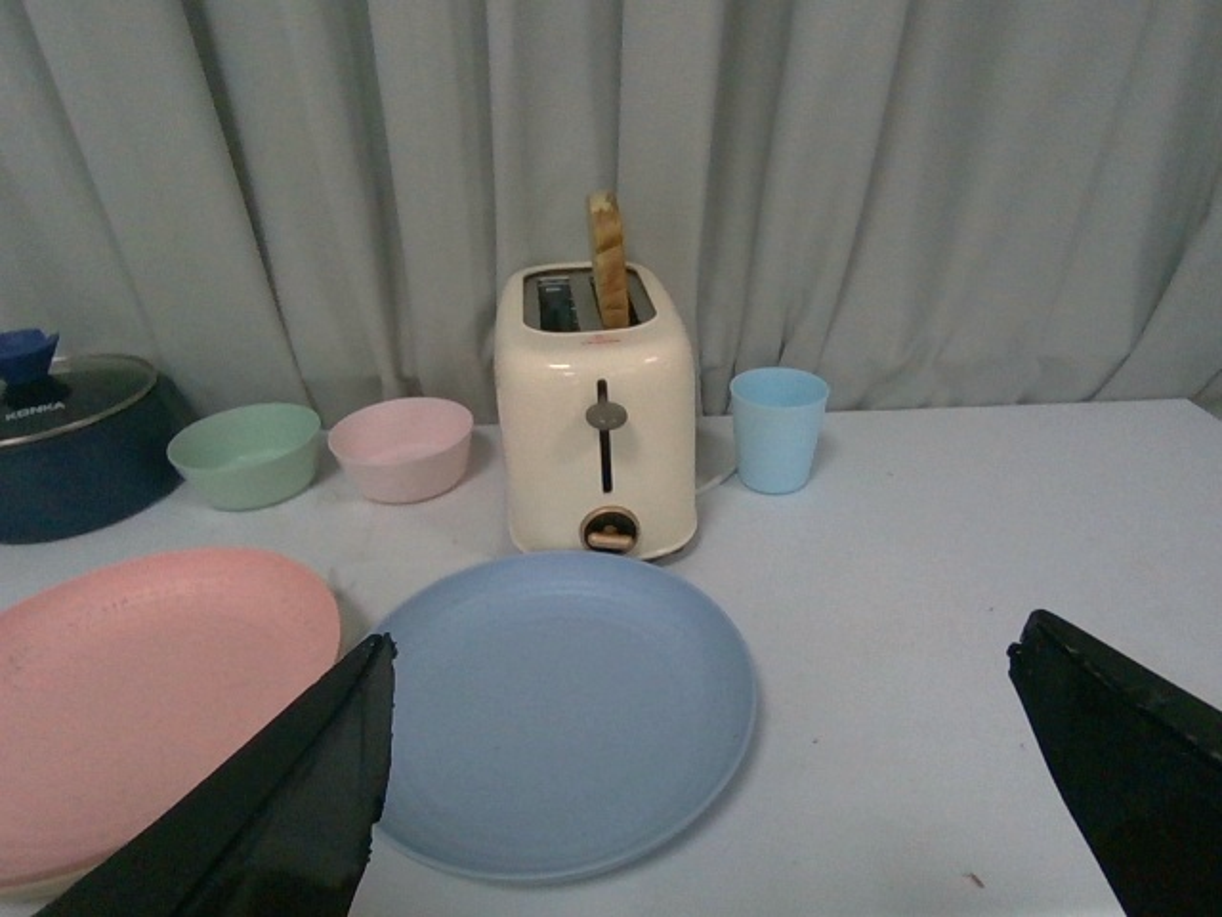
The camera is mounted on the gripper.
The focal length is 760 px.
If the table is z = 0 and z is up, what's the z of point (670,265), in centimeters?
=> 16.4
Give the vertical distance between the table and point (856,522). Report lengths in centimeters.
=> 0.0
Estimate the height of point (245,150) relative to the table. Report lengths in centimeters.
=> 26.1
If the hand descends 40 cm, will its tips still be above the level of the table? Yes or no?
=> no
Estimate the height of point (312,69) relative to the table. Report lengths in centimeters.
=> 31.6
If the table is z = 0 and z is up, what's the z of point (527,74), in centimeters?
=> 30.8
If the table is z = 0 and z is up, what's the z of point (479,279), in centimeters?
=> 15.4
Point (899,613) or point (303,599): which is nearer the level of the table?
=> point (899,613)
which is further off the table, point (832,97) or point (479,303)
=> point (832,97)
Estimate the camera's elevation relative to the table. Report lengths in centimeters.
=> 33.8
